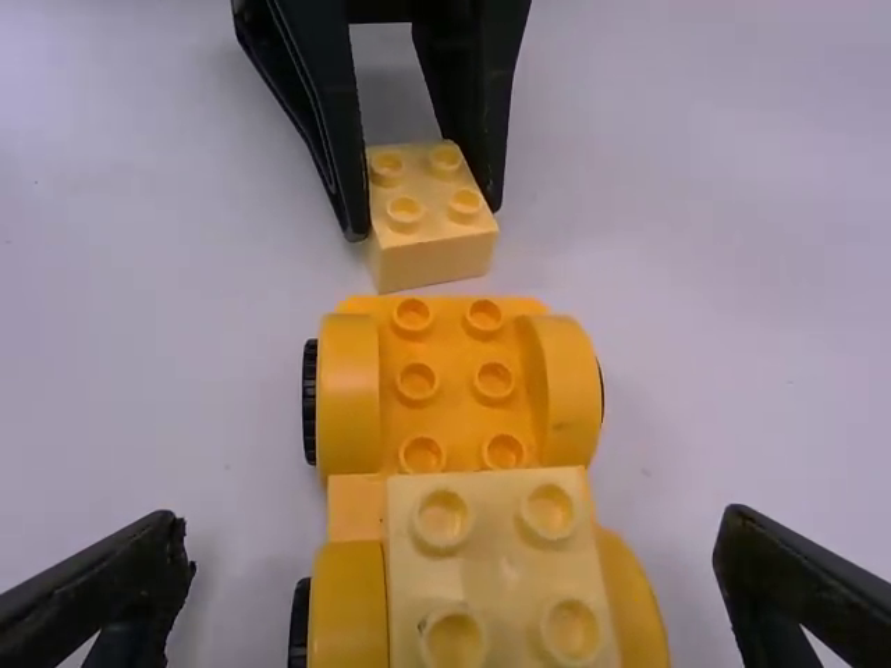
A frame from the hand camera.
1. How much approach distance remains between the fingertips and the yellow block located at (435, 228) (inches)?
About 2.7 inches.
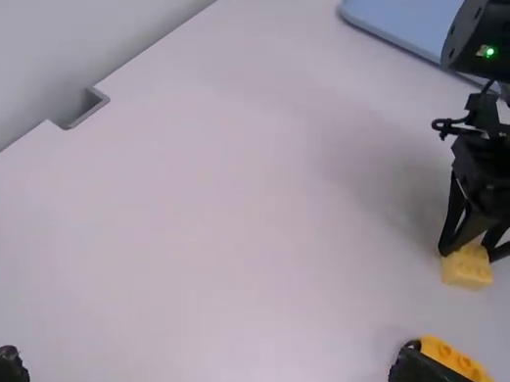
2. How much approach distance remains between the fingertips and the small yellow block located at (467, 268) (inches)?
About 8.4 inches.
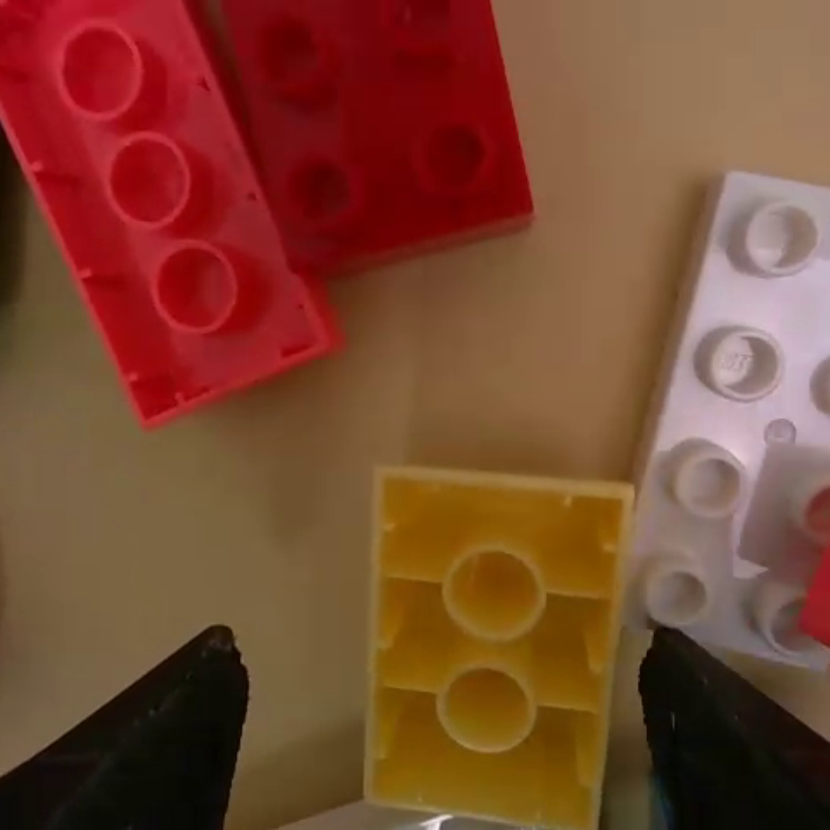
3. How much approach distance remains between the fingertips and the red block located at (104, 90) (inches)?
About 1.5 inches.
